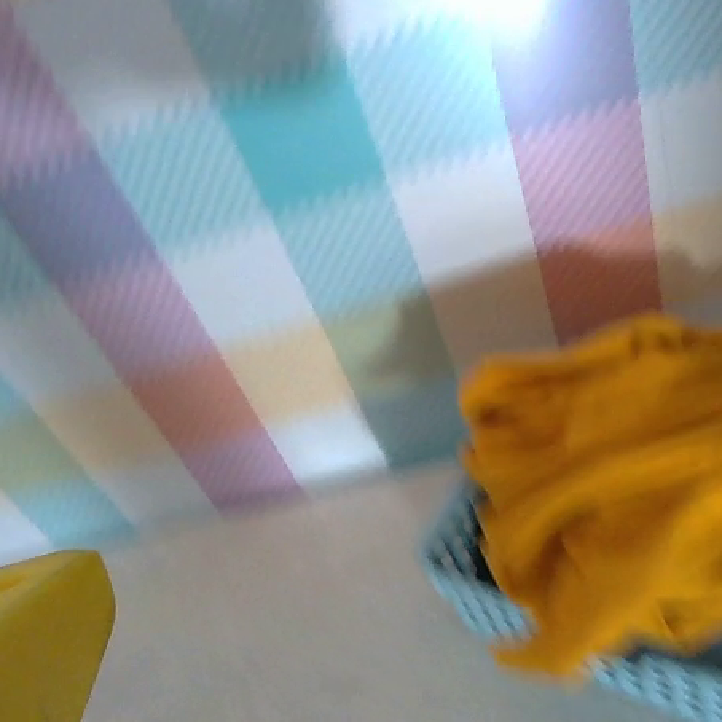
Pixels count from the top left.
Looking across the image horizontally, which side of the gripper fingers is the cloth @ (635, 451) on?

Right

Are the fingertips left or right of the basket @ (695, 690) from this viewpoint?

Left

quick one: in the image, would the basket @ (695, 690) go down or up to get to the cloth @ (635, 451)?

Up

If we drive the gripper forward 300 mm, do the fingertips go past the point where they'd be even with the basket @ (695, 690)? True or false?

True

